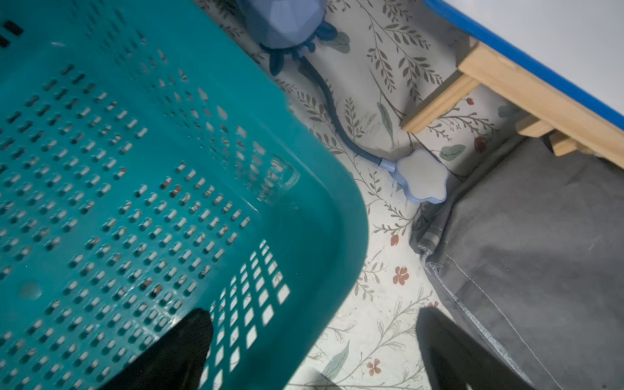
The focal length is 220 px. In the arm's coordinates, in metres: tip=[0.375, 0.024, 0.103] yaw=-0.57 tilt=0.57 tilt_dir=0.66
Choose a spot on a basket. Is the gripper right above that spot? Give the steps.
Basket: at (176, 201)
Where the gripper would land: (311, 318)
Offset right in the image ≈ -0.087 m
Offset up in the image ≈ 0.051 m
Image right, in the arm's axes = (cos(yaw), sin(yaw)) = (cos(-0.57), sin(-0.57)) = (0.842, -0.540)
Image up, in the arm's axes = (-sin(yaw), cos(yaw)) = (0.540, 0.842)
Move = offset right · image right + offset up · image up = -0.087 · (0.842, -0.540) + 0.051 · (0.540, 0.842) = (-0.046, 0.090) m
Target = tip + move = (0.375, 0.024) + (-0.046, 0.090) = (0.329, 0.114) m
Length of the move = √((-0.046)² + 0.090²) = 0.101 m
Lined up (within 0.02 m)? 0.101 ≥ 0.02, so no
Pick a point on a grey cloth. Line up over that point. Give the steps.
Grey cloth: at (525, 264)
Where the gripper would land: (311, 318)
Offset right in the image ≈ 0.191 m
Offset up in the image ≈ 0.002 m
Image right, in the arm's axes = (cos(yaw), sin(yaw)) = (cos(-0.57), sin(-0.57)) = (0.842, -0.540)
Image up, in the arm's axes = (-sin(yaw), cos(yaw)) = (0.540, 0.842)
Move = offset right · image right + offset up · image up = 0.191 · (0.842, -0.540) + 0.002 · (0.540, 0.842) = (0.162, -0.101) m
Target = tip + move = (0.375, 0.024) + (0.162, -0.101) = (0.537, -0.077) m
Length of the move = √(0.162² + (-0.101)²) = 0.191 m
Lined up before moving (within 0.02 m)? 0.191 ≥ 0.02, so no
